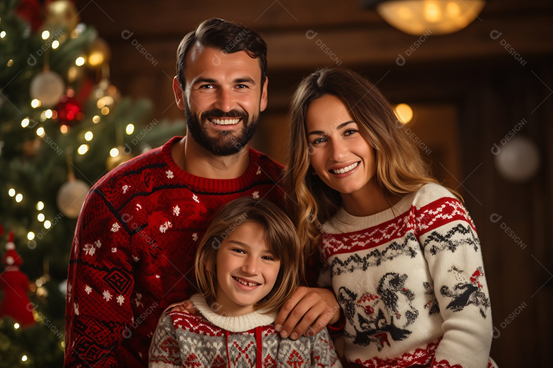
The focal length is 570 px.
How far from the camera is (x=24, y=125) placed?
2729 mm

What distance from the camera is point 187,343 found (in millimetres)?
1745

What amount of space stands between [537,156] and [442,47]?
1309 mm

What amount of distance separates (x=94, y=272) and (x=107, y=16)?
109 inches

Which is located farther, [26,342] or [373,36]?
[373,36]

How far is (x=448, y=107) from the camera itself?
6.90 metres

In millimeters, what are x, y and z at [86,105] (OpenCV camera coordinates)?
(-996, -414, 2977)

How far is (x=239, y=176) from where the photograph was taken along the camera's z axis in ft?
6.82

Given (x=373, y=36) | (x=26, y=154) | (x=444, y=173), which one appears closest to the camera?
(x=26, y=154)

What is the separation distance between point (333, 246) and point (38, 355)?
1495mm

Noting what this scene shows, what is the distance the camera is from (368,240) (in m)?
1.83

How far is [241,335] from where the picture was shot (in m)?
1.76

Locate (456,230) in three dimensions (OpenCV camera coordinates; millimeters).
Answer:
(526, 137, 1660)

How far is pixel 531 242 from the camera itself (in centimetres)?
476

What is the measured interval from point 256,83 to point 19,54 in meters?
1.36

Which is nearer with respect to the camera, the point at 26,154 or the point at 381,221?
the point at 381,221

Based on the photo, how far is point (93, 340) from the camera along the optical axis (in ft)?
6.12

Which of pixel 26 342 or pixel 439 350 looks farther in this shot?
pixel 26 342

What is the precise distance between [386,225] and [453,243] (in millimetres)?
233

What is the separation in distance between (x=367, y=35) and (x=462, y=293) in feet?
9.40

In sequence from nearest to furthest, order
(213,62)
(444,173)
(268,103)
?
(213,62) → (268,103) → (444,173)

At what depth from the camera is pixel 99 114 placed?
2.95m

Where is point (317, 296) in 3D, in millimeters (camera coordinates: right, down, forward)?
(132, 367, 1849)
